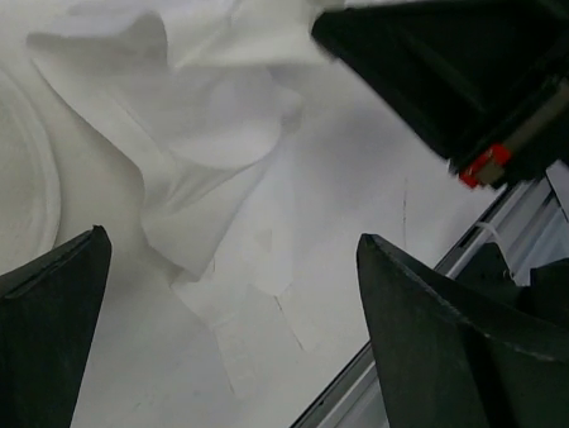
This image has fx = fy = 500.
In this picture, how far from the camera is the point at <476, 400>? Use mm. Leave out the unit. Answer: 75
In this picture, how far from the camera is the point at <519, 227>? Use mm. Leave out the unit. Answer: 588
In this picture, how far from the camera is the point at <72, 294>? Use mm. Leave out the unit. Answer: 119
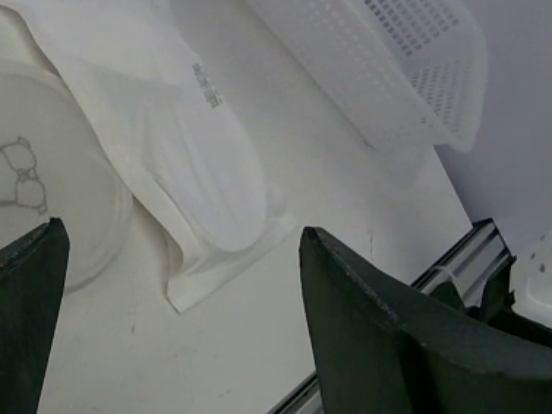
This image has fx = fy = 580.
In this picture, how far from the camera is the point at <207, 338>? Use mm. Leave out the unit. Answer: 447
In this picture, how far from the camera is the point at <516, 125>? Use mm. Leave out the unit. Answer: 799
In this picture, how far from the camera is the point at <381, 307>? Use mm. Leave out the unit. Answer: 93
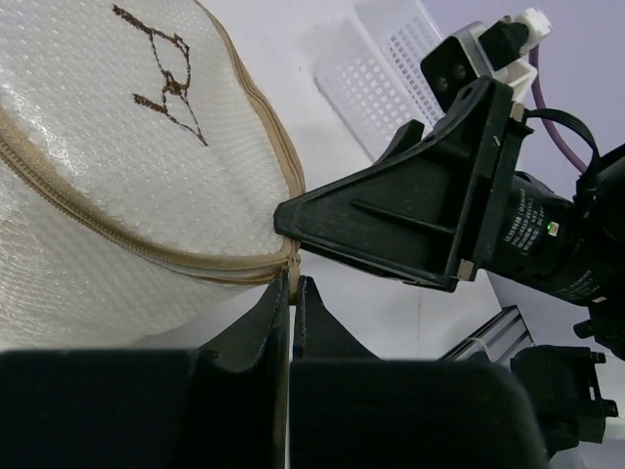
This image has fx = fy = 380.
In this picture, how far from the camera is the point at <287, 268>? Use mm. Leave out the unit. Answer: 153
In this picture, how far from the camera is the point at <15, 234>? Use mm. Leave out the unit. Answer: 114
In this picture, how far from the camera is the point at <335, 117>? Use mm. Leave out the unit. Answer: 505
